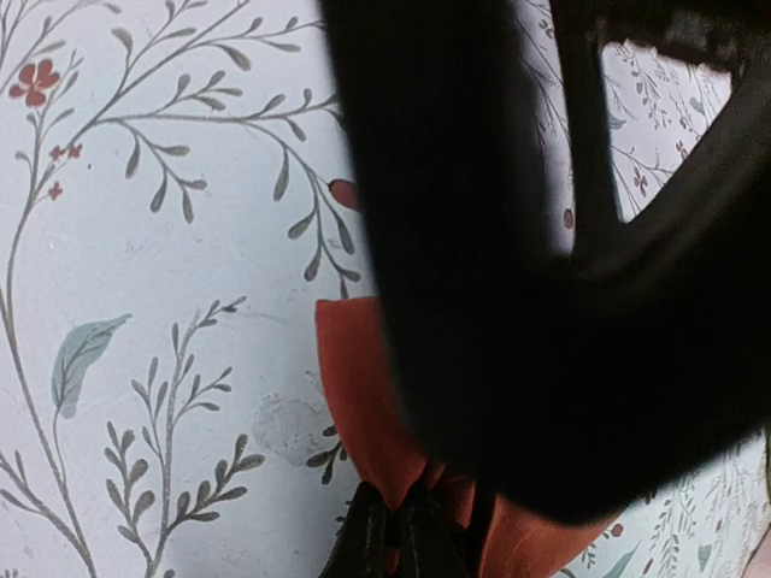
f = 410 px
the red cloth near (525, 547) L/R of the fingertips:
Right.
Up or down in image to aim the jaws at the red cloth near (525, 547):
Down.
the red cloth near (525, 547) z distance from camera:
103 mm.
